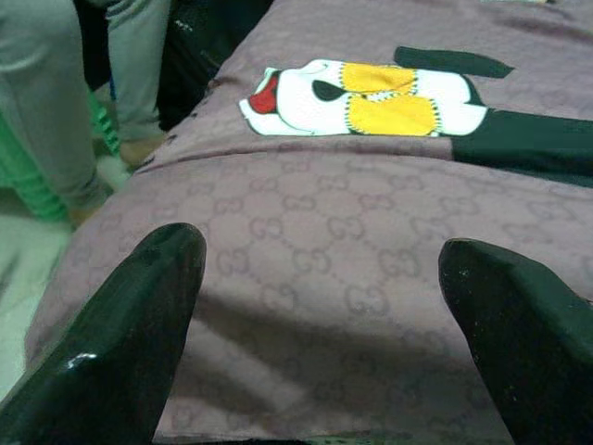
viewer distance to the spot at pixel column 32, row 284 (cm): 77.8
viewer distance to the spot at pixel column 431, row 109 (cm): 28.0
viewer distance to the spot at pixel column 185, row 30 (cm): 101.1
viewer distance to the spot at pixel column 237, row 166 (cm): 21.9
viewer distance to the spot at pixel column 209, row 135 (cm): 27.8
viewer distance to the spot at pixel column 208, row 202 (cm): 19.3
